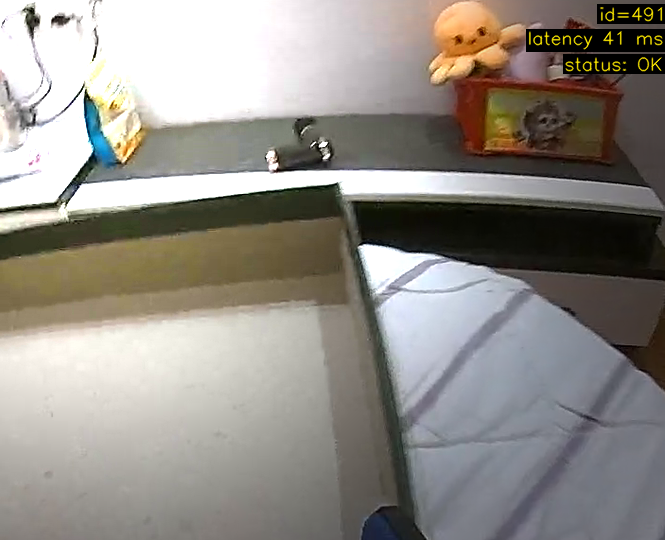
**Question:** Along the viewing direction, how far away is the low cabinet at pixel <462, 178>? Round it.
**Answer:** 105 cm

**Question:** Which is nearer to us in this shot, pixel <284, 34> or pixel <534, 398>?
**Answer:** pixel <534, 398>

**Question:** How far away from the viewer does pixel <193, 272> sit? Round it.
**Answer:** 31 cm

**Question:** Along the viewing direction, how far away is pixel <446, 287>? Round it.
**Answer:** 32 cm

